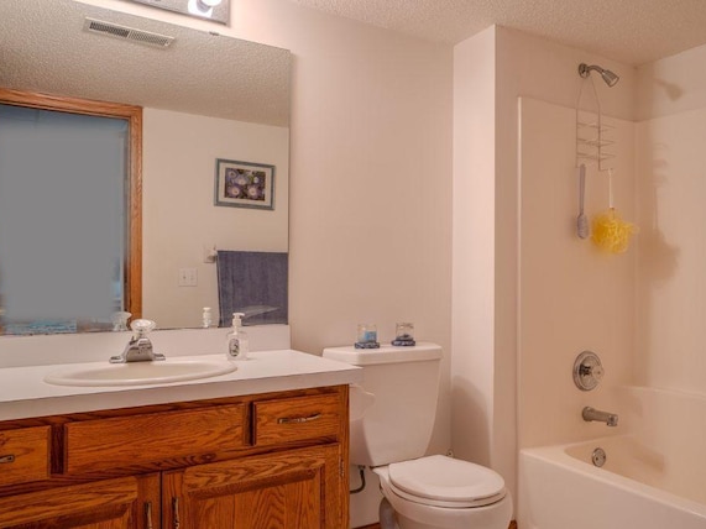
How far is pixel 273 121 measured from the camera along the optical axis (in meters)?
2.28

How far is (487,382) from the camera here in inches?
99.9

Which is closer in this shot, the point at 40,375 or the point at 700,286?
the point at 40,375

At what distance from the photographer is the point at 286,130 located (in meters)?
2.31

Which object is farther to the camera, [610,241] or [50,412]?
[610,241]

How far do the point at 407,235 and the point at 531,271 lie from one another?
559 mm

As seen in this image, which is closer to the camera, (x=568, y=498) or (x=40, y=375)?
(x=40, y=375)

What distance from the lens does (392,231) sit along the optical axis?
2.59 m

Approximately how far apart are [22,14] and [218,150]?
2.37 ft

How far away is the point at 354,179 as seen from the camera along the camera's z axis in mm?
2490

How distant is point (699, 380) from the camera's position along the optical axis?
9.07 ft

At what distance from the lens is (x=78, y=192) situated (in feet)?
6.26

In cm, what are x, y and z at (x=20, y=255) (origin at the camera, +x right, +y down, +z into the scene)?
(-102, -3, 182)

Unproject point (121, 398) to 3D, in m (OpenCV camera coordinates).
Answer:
(-0.57, 0.33, 1.46)

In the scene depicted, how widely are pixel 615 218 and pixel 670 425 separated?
0.99 m

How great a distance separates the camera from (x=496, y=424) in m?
2.51

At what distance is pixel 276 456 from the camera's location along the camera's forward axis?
1.69m

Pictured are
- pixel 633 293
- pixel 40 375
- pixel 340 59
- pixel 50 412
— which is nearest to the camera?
pixel 50 412

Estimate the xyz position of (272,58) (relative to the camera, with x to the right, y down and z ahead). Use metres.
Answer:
(-0.31, -0.79, 2.29)

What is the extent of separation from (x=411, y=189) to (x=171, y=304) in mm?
1158

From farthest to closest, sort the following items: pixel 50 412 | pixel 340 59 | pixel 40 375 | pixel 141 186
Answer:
pixel 340 59, pixel 141 186, pixel 40 375, pixel 50 412

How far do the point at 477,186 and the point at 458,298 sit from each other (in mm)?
512

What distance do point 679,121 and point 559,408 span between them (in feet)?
4.88
